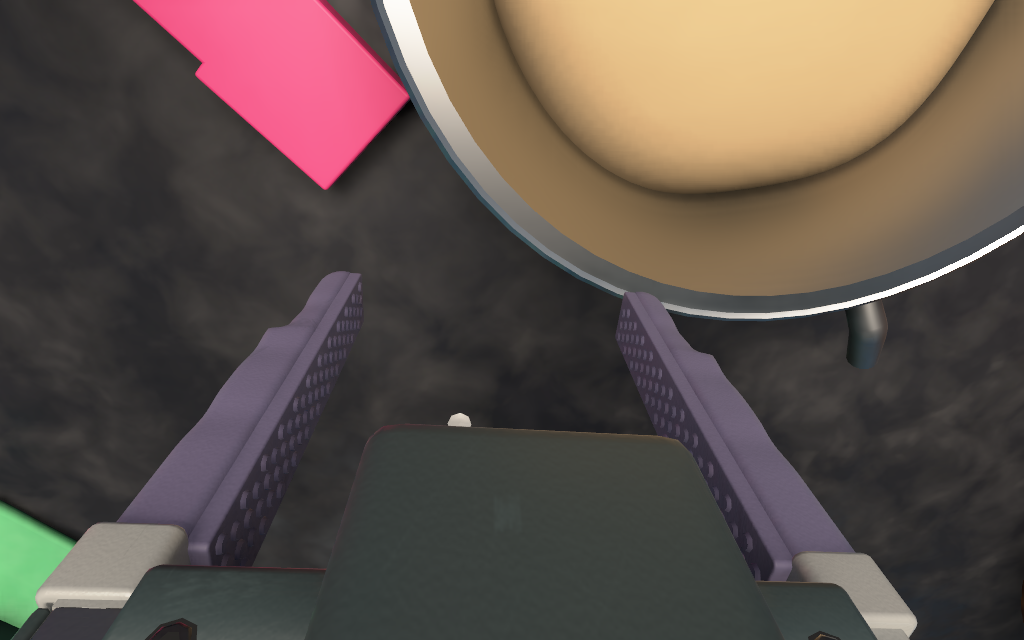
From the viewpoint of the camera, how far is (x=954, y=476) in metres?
0.433

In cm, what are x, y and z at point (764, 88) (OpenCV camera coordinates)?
(10.4, -9.5, 21.8)

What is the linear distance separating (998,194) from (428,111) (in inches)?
9.29

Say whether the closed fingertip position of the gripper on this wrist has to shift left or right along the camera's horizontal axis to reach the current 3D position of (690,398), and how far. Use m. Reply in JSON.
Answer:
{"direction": "right", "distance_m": 0.045}

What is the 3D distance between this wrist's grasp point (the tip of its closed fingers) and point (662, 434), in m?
0.067

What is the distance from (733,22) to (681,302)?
11.0 centimetres

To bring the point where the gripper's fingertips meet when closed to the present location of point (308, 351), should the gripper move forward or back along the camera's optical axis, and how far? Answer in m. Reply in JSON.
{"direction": "back", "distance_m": 0.049}

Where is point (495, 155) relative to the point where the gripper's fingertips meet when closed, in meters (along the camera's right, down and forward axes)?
(0.000, -0.059, 0.034)

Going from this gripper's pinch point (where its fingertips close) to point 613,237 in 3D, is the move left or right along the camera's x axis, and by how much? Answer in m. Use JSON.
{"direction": "right", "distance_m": 0.050}

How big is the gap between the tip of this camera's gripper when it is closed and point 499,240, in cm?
16.2

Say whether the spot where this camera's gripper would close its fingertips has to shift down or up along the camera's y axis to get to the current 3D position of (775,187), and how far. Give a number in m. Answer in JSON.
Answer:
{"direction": "up", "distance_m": 0.062}

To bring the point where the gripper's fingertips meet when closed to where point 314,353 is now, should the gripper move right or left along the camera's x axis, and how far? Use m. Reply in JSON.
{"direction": "left", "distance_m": 0.038}

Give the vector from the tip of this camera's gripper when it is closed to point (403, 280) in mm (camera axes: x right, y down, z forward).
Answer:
(-62, -21, 166)

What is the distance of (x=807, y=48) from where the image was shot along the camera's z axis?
211mm

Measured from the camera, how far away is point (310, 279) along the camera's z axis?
13.05 inches

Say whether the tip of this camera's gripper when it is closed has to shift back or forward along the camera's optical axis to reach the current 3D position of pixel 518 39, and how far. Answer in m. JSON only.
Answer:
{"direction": "forward", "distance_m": 0.057}

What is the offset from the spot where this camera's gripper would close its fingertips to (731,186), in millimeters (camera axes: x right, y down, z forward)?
(113, -61, 90)

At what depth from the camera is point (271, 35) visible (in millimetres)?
253

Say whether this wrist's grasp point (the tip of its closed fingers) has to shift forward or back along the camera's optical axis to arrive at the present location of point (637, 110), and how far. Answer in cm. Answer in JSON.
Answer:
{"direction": "forward", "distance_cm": 5.8}

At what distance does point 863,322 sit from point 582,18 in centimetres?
18.8
